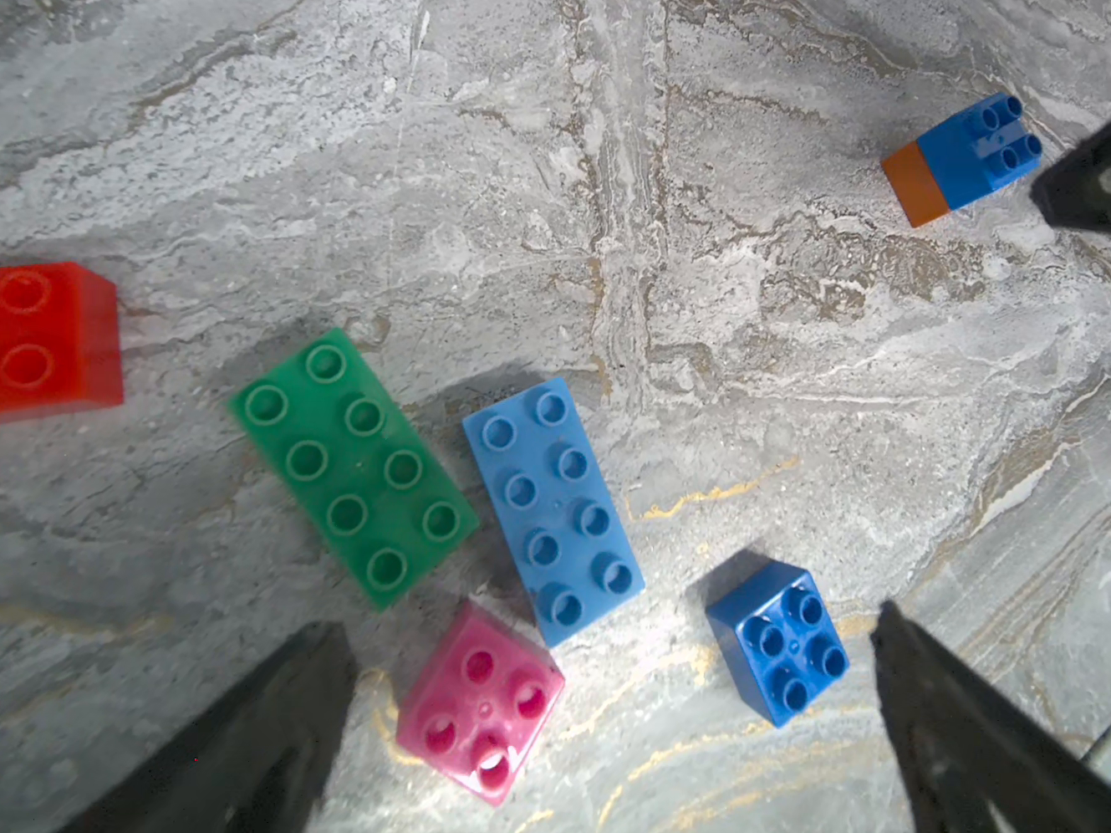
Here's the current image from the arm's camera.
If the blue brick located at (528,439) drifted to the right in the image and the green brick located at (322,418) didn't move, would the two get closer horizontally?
No
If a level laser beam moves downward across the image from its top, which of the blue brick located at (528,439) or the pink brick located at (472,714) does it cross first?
The blue brick
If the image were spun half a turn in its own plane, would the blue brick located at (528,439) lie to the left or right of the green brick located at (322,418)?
Left
